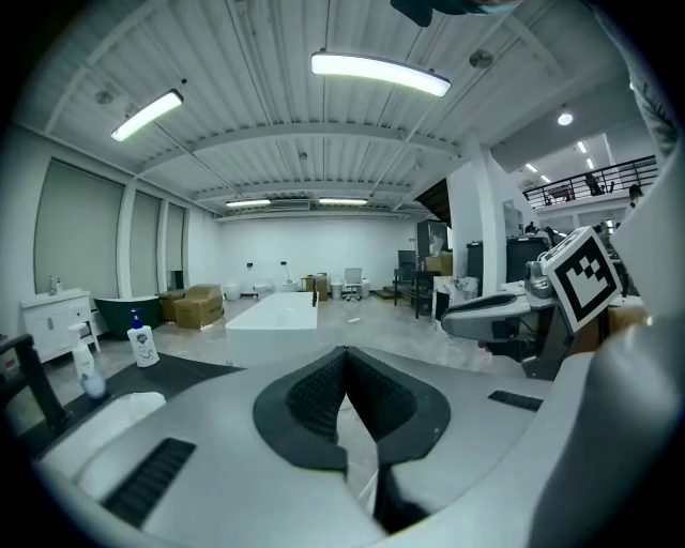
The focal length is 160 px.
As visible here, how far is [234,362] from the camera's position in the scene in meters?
1.069

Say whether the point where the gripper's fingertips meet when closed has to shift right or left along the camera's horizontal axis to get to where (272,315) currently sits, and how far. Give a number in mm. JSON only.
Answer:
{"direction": "left", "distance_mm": 963}

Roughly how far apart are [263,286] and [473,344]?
4.880 metres

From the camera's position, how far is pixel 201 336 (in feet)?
6.230

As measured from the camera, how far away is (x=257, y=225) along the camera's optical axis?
188.54 inches

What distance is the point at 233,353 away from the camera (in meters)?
1.070

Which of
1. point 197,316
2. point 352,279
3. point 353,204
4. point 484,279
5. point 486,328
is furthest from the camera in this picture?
point 353,204

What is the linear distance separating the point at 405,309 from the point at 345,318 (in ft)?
4.498

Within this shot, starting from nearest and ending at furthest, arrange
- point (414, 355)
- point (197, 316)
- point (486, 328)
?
point (486, 328) < point (414, 355) < point (197, 316)

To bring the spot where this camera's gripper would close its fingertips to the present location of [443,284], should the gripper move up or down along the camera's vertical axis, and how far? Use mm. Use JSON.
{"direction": "down", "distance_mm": 152}

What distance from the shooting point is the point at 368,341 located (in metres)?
2.035

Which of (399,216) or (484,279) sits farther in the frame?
(399,216)

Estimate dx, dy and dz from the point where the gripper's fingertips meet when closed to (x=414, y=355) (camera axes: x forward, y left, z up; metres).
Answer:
(1.510, -0.792, -0.918)

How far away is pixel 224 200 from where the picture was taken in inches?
151.60

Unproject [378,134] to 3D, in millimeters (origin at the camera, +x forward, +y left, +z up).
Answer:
(1819, -475, 1860)

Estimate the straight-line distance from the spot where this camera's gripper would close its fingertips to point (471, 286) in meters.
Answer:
2.536

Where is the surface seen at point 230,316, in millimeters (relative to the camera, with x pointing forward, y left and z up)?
(2905, 2341, -965)

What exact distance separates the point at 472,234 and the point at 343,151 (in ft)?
8.882

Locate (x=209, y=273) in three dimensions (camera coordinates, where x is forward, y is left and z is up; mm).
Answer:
(4090, 4061, -110)

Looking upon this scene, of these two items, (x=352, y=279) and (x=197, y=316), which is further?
(x=352, y=279)

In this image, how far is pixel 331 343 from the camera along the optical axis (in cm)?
200.8

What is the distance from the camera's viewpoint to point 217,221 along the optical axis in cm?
428.0

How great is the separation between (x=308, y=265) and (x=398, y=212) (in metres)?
3.302

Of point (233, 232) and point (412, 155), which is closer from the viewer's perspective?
point (412, 155)

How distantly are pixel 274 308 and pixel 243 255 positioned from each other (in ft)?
11.893

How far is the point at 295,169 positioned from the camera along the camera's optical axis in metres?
2.912

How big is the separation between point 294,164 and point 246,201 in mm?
1668
